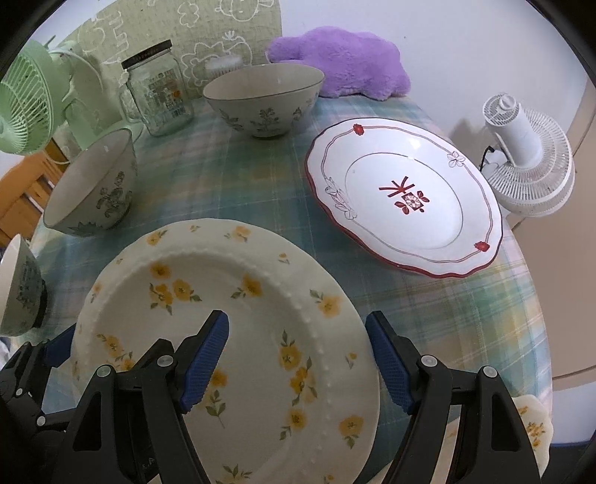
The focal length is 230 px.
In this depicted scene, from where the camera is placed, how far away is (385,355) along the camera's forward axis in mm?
85

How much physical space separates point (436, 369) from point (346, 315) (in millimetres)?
52

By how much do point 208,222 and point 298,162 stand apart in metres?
0.113

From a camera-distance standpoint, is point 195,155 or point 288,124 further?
point 195,155

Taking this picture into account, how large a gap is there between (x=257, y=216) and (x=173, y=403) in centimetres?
14.6

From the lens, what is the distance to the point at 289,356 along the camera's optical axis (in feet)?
0.377

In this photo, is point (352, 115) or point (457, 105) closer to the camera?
point (352, 115)

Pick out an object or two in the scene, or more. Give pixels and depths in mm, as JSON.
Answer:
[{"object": "plaid tablecloth", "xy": [428, 317], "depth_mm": 135}, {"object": "purple plush", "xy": [343, 60], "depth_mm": 230}]

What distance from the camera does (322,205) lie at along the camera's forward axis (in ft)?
0.459

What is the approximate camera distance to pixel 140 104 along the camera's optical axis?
20.2 cm

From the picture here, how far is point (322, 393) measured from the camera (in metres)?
0.094

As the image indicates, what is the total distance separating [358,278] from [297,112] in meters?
0.157

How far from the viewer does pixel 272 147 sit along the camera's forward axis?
0.221 metres

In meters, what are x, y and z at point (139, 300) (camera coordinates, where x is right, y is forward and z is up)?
(-0.108, 0.130, -0.031)

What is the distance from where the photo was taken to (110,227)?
185mm

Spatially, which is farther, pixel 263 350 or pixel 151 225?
pixel 151 225

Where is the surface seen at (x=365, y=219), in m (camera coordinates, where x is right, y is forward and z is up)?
(0.051, 0.162, 0.026)

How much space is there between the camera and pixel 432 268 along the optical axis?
0.386 feet
